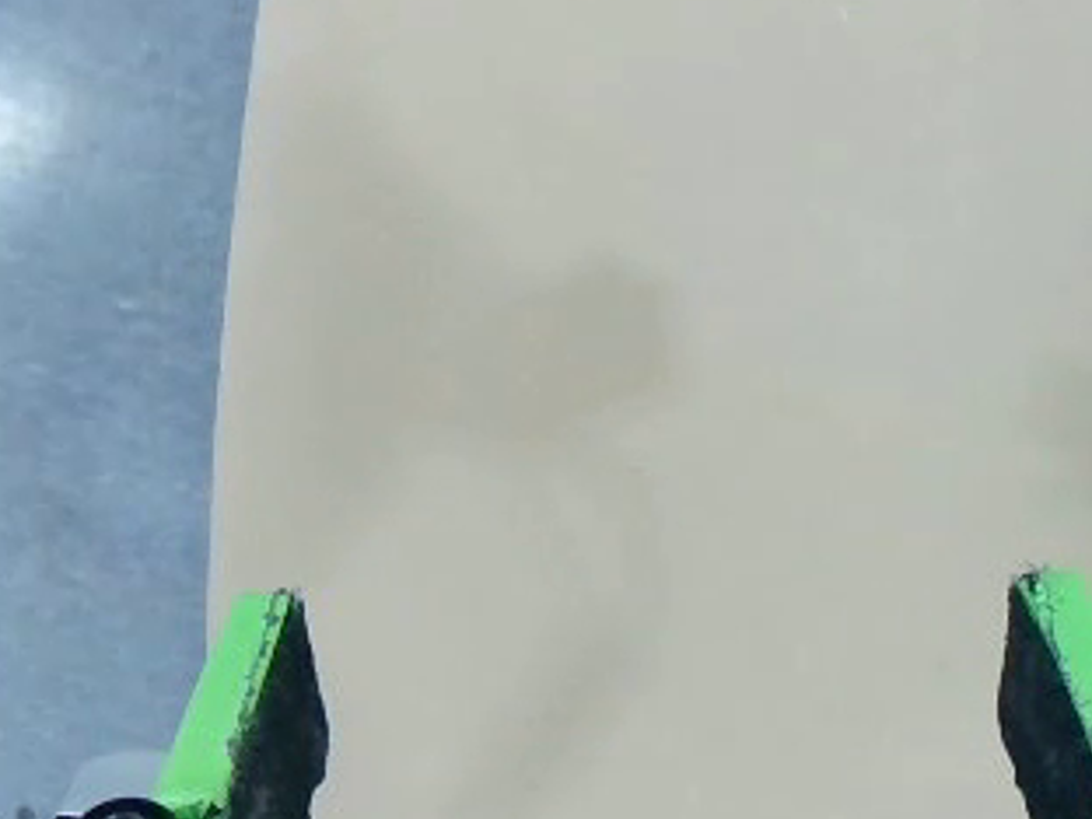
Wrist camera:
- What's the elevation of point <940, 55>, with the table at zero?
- 0.0 inches.
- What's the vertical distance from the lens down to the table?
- 12.2 inches.
